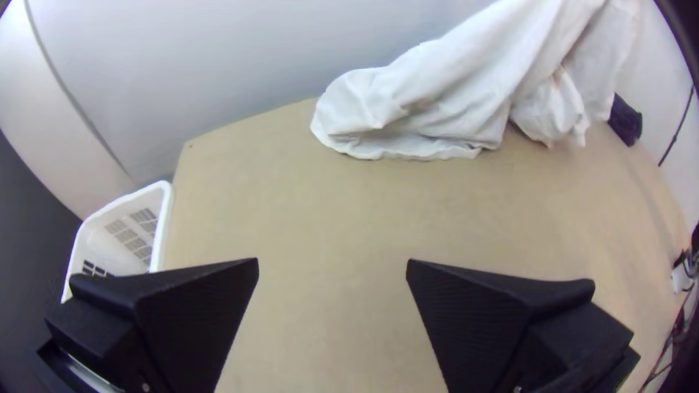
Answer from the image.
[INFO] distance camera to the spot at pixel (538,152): 34.7 cm
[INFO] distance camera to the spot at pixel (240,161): 41.0 cm
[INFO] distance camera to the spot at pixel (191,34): 39.8 cm
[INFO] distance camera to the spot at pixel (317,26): 47.4 cm
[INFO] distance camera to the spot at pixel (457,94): 31.4 cm
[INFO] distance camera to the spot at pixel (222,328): 6.9 cm
